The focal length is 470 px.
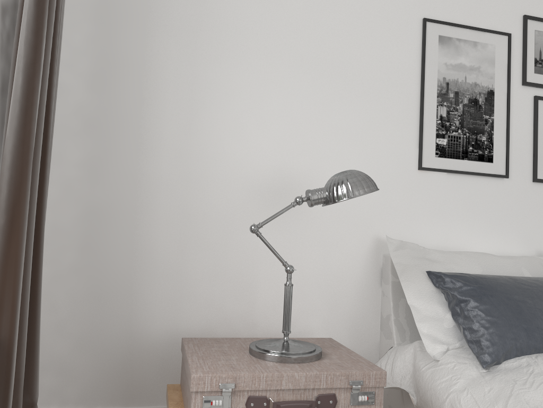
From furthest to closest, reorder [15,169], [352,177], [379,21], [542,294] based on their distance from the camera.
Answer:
[379,21]
[542,294]
[352,177]
[15,169]

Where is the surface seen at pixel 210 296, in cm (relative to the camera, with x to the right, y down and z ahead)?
(-28, 42, 215)

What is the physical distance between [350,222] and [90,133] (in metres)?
1.28

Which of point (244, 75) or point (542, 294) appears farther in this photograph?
point (244, 75)

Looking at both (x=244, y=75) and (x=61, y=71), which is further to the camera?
(x=244, y=75)

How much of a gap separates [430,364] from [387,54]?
1.52 m

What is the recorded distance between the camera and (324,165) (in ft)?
7.62

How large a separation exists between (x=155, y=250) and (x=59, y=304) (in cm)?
45

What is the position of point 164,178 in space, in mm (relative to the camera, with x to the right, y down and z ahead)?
(-484, -117, 2132)

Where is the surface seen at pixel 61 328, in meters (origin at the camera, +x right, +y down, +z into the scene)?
(-0.89, 0.53, 1.99)

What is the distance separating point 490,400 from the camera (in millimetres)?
1538

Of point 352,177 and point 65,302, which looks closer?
point 352,177

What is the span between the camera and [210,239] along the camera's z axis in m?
2.17

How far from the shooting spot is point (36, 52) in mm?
1417

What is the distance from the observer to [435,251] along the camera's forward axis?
7.25 ft

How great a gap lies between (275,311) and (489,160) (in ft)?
4.63

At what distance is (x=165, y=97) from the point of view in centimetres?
215

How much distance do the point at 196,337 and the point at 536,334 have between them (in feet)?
4.54

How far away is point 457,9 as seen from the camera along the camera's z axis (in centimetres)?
256

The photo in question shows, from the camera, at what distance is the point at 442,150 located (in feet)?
8.13

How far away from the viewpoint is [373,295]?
2344mm

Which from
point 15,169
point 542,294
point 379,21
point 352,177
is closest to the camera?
point 15,169

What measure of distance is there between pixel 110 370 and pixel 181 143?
40.9 inches
